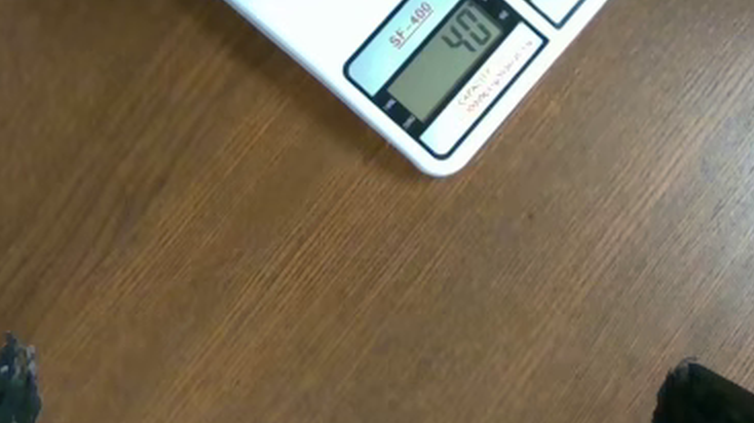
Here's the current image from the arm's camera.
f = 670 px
(1) Determine whether the scale at column 426, row 5 is within 13 inches of the end-effector fingertips.
A: Yes
B: No
Solution: A
